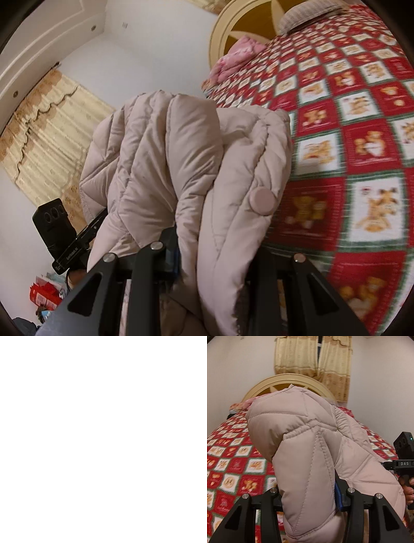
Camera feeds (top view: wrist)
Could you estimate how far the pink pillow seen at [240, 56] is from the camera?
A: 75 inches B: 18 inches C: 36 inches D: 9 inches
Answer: C
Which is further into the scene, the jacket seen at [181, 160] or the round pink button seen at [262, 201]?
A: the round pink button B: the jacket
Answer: B
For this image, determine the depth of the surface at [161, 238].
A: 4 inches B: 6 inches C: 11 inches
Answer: A
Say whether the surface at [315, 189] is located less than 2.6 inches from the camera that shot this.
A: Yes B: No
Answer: B
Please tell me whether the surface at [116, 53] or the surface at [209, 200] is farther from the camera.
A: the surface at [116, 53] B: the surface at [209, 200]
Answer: A
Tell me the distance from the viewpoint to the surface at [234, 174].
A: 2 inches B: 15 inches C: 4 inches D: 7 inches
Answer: C
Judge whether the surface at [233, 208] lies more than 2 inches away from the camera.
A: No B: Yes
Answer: B
